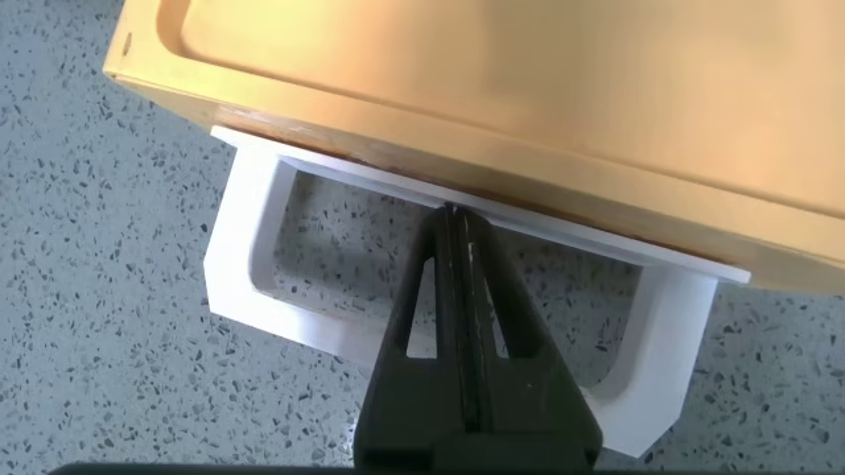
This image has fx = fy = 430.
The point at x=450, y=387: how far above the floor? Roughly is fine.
9 cm
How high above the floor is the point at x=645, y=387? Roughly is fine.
4 cm
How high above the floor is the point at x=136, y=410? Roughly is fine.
0 cm
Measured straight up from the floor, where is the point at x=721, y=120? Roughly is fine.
7 cm
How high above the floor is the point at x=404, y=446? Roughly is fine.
10 cm
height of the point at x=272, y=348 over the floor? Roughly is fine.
0 cm
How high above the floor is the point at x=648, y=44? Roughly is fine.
7 cm
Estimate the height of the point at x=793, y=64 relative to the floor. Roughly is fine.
7 cm
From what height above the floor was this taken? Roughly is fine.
17 cm
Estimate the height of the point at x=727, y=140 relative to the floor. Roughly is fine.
7 cm
